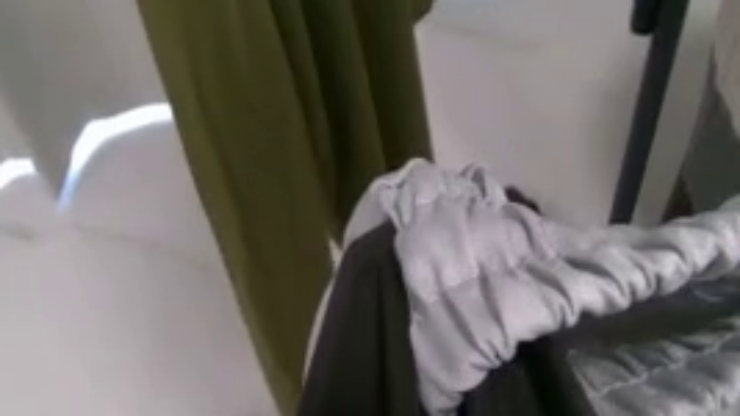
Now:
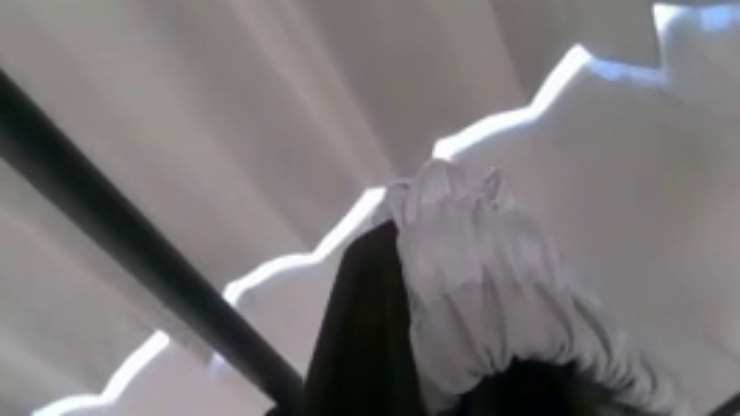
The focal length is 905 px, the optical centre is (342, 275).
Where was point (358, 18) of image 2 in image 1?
out of view
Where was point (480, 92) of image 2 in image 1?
[139, 80]
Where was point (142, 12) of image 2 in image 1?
out of view
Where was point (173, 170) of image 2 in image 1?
out of view
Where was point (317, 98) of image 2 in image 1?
out of view
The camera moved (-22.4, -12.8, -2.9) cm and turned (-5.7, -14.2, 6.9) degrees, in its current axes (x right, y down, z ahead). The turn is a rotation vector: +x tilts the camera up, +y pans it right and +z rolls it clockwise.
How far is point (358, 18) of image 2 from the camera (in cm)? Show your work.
In image 1: out of view, so can't triangulate
Depth ≈ 117.0 cm
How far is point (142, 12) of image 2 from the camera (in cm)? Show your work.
In image 1: out of view, so can't triangulate
Depth ≈ 102.6 cm
